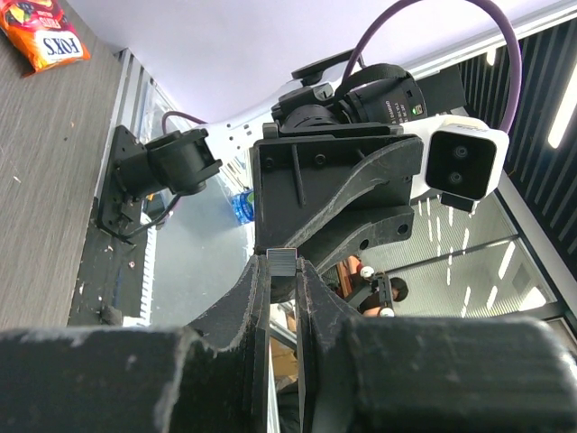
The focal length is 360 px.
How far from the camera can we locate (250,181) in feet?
3.710

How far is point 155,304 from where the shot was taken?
0.525 meters

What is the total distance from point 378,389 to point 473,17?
0.927m

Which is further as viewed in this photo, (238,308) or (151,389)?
(238,308)

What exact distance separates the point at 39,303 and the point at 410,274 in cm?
427.3

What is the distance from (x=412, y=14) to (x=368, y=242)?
69.6 cm

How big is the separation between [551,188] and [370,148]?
4246 mm

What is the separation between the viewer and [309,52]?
2.498ft

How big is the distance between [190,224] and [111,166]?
0.223 m

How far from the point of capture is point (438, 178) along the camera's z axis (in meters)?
0.244

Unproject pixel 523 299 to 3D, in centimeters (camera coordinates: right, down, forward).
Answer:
(254.4, 88.6, 380.8)

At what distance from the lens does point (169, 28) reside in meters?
0.668

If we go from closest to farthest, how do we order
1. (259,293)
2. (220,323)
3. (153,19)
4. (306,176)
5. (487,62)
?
1. (220,323)
2. (259,293)
3. (306,176)
4. (153,19)
5. (487,62)

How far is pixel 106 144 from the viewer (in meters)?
0.537

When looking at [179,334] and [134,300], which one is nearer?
[179,334]

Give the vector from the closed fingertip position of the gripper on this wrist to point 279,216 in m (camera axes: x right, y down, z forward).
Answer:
(-0.001, -0.019, 0.020)

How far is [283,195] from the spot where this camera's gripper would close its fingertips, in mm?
46

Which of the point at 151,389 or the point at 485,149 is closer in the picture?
the point at 151,389

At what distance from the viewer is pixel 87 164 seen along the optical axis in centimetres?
48.1

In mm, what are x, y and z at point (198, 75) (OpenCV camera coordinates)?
(-197, -311, 766)

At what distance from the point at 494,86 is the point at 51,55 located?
4.331 meters

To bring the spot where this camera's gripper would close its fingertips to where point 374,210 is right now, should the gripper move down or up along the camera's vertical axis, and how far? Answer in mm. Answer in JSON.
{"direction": "up", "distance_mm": 23}

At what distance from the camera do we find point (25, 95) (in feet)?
1.373

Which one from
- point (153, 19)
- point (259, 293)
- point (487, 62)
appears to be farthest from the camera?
point (487, 62)

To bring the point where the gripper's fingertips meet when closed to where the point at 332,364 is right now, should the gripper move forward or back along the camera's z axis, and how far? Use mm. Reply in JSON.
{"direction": "back", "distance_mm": 104}

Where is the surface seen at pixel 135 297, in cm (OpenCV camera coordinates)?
(-21.3, 10.9, 48.8)

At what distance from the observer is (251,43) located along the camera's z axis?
2.366ft
